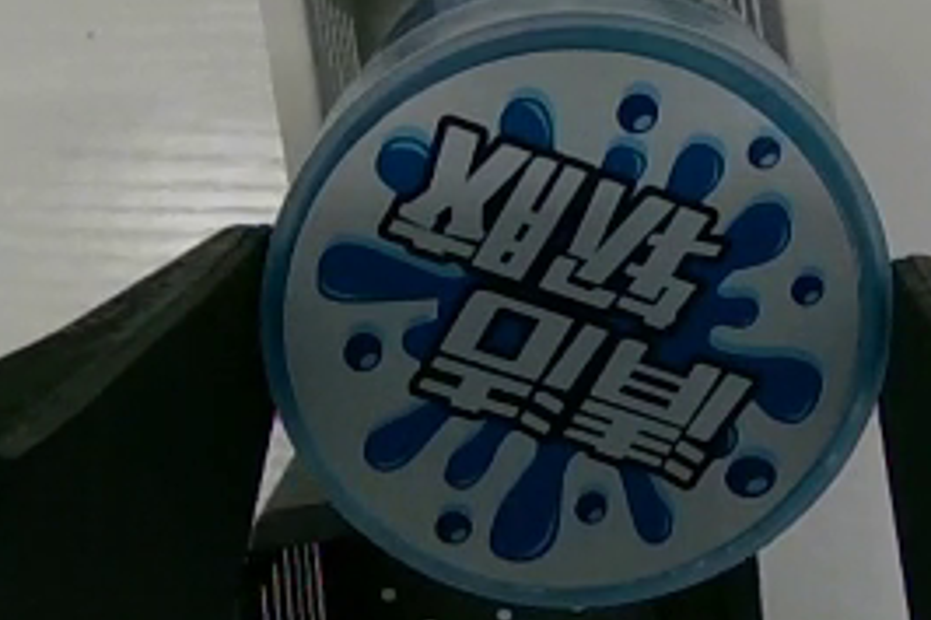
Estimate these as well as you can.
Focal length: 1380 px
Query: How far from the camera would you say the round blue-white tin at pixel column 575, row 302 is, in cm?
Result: 13.8 centimeters
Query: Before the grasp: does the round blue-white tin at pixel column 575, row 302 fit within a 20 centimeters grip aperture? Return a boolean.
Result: true
